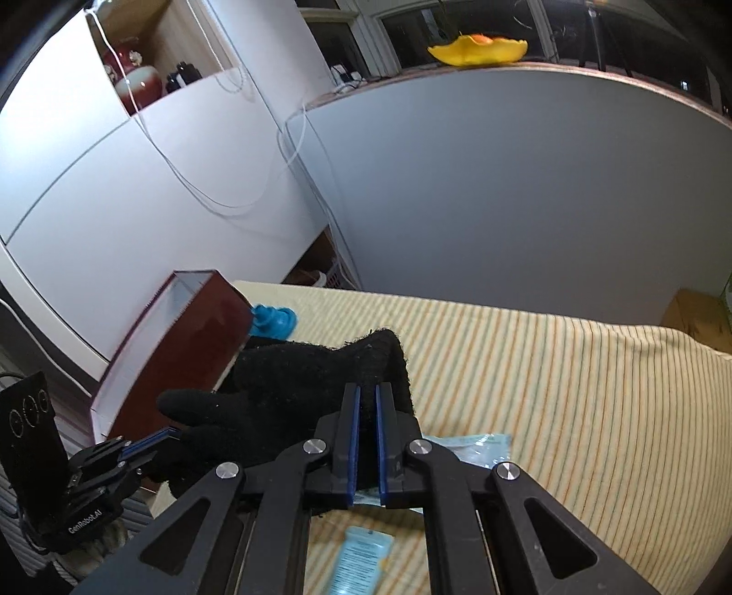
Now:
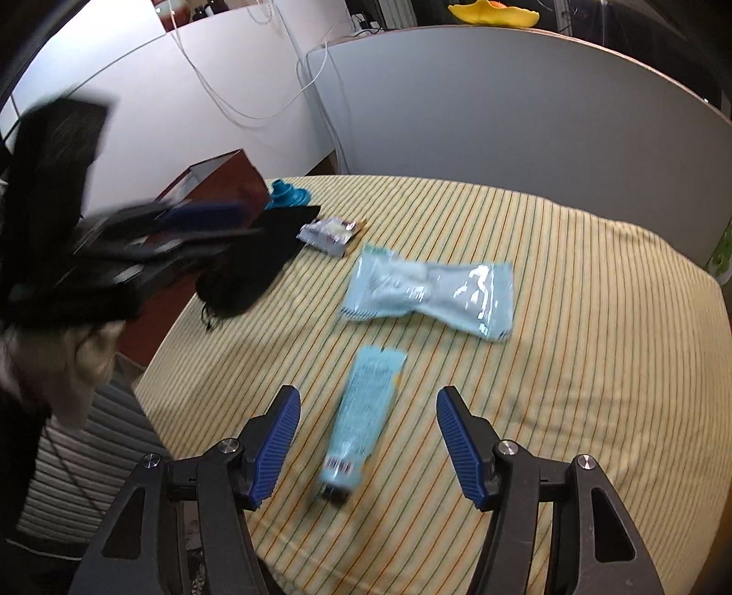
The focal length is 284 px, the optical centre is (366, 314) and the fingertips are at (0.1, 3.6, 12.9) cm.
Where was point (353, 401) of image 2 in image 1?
[343, 579]
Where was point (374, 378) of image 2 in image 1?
[361, 560]
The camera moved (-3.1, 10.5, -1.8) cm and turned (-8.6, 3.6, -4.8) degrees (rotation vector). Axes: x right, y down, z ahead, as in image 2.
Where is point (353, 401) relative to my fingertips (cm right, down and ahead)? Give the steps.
In image 1: (343, 579)
Lens distortion: too large to triangulate
Depth by eye ~ 17.1 cm
Right of the camera ~ -0.8 cm
Down from the camera ~ 5.4 cm
Offset = (right, down, depth) - fingertips = (-0.8, 5.4, 17.1) - (0.1, 3.6, 12.9) = (-0.9, 1.8, 4.2) cm
Between the fingers? no
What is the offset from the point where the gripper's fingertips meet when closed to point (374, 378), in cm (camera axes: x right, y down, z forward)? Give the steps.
In image 1: (361, 560)
Lens distortion: too large to triangulate
Depth by eye ~ 18.1 cm
Right of the camera = (x - centre x) * depth / focal length = (374 - 366) * 18.1 / 284 = 0.5 cm
Down from the camera = (y - centre y) * depth / focal length = (378 - 314) * 18.1 / 284 = 4.1 cm
Offset = (right, down, depth) - fingertips = (0.5, 4.1, 18.1) - (0.1, 3.6, 12.9) = (0.4, 0.5, 5.2) cm
Between the fingers? no
